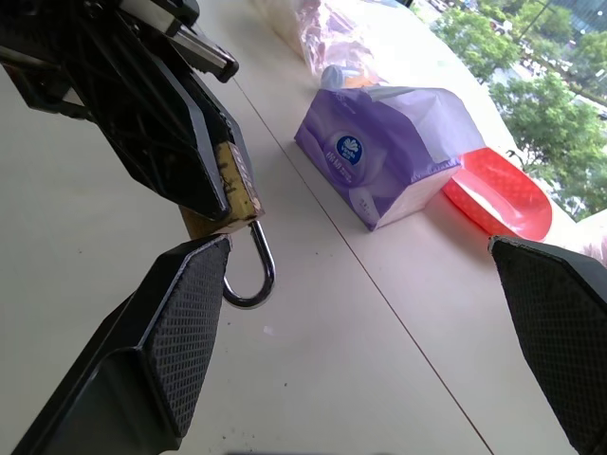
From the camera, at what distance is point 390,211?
0.322 metres

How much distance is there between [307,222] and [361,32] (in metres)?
0.264

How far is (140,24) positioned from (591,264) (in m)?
0.131

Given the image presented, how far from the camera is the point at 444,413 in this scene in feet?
0.826

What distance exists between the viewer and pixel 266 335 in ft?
0.773

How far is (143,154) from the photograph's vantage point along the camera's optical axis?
10.1 cm

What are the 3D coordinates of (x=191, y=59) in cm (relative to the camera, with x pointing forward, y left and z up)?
(13.4, 3.9, 6.0)

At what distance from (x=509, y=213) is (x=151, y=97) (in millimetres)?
418

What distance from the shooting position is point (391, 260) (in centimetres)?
33.0

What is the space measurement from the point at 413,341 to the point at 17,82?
275 millimetres

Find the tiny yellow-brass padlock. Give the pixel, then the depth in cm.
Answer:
[232, 195], 10.8 cm

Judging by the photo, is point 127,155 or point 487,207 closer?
point 127,155

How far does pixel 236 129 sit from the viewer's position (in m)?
0.123

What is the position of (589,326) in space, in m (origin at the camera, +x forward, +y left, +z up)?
(0.065, -0.051, -0.017)

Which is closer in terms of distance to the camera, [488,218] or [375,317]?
[375,317]

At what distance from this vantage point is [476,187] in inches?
16.39

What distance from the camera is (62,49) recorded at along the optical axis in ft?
0.340

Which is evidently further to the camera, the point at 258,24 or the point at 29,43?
the point at 258,24
